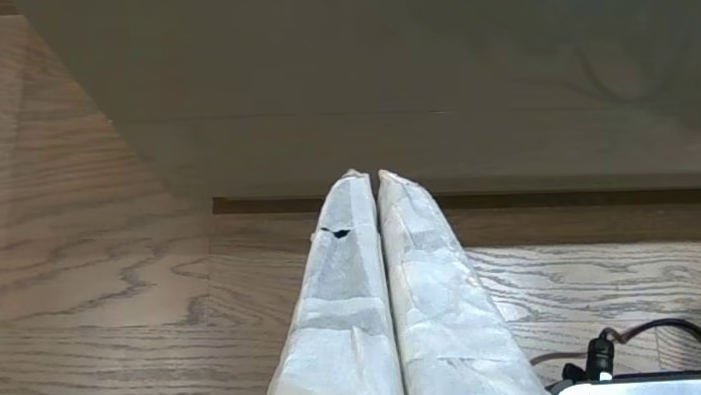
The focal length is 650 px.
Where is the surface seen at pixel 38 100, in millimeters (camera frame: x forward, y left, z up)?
(992, 486, 150)

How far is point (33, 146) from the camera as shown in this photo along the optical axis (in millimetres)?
969

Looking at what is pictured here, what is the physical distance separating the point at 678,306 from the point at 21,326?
91.9 cm

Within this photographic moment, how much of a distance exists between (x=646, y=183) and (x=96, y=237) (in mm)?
754

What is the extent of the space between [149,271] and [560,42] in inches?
25.56

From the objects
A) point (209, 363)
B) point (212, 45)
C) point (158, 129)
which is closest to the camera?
point (212, 45)

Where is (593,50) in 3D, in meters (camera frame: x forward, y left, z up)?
(0.508, -0.185, 0.111)

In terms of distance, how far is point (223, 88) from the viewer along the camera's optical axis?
551 mm

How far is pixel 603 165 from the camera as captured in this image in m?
0.766

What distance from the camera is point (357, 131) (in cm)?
65.1

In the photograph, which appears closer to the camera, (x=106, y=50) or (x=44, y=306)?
(x=106, y=50)

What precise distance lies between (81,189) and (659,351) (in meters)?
0.853

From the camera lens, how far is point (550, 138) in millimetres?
684

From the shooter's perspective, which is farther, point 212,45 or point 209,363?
point 209,363

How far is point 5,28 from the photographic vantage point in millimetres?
1026

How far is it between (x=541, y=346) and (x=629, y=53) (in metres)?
0.487

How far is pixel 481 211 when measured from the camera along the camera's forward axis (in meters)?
0.950

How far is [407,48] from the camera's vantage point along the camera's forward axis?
19.61 inches

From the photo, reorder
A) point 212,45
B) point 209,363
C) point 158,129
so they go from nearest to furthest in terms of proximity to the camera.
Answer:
point 212,45, point 158,129, point 209,363

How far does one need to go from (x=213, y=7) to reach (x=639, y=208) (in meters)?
0.737

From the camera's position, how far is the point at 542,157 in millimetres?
738

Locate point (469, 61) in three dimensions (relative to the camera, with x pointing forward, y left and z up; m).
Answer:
(0.518, -0.093, 0.106)
